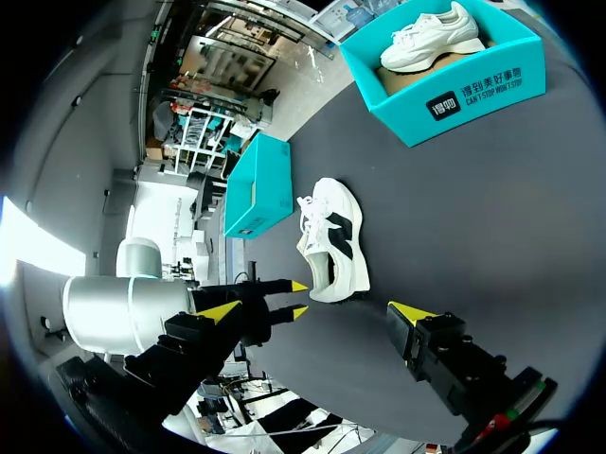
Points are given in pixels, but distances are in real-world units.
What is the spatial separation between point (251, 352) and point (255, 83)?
5298 millimetres

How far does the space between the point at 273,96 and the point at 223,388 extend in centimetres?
452.9

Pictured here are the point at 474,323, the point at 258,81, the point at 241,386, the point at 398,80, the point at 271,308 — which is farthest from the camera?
the point at 258,81

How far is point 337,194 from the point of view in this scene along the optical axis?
0.438 metres

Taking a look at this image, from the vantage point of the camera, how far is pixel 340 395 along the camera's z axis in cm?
40.6

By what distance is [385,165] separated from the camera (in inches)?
15.36

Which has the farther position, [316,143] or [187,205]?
[187,205]

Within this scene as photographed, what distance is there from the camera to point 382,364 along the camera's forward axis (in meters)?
0.340

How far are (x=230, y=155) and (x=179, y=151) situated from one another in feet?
9.602

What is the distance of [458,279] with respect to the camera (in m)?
0.258

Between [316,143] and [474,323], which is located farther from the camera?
[316,143]

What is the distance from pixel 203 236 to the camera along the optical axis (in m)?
2.243

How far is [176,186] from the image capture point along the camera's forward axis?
148.67 inches

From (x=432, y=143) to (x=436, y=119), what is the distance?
58 mm

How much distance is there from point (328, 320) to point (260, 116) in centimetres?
337.5

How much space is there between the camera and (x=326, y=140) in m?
0.552

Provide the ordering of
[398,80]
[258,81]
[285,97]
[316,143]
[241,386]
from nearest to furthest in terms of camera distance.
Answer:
[398,80], [316,143], [285,97], [241,386], [258,81]

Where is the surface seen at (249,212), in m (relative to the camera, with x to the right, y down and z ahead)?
(-0.210, -0.066, 0.605)

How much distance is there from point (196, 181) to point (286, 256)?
422.9 centimetres

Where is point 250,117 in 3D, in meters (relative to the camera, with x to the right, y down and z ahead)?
(-1.085, -1.915, 2.775)

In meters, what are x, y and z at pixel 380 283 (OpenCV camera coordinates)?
(0.130, 0.101, 0.379)

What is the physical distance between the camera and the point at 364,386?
0.360m

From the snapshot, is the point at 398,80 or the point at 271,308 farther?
the point at 271,308
